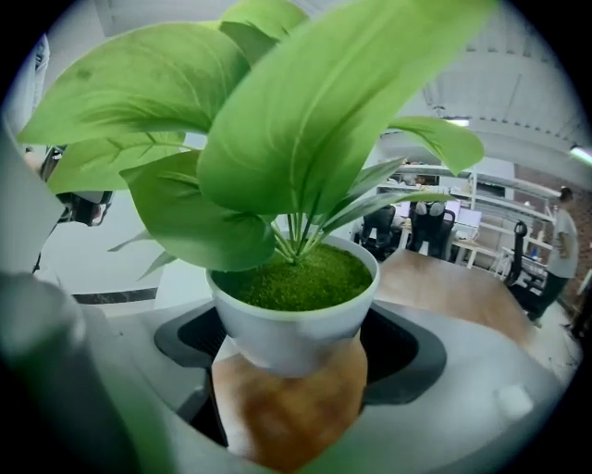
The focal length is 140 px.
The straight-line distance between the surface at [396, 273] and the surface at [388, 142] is 3.7 m.
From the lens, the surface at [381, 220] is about 1.8 m away.
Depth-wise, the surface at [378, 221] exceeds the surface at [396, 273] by 1.4 m.
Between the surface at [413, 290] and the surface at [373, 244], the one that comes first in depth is the surface at [413, 290].
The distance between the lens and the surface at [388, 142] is 2.6 m.
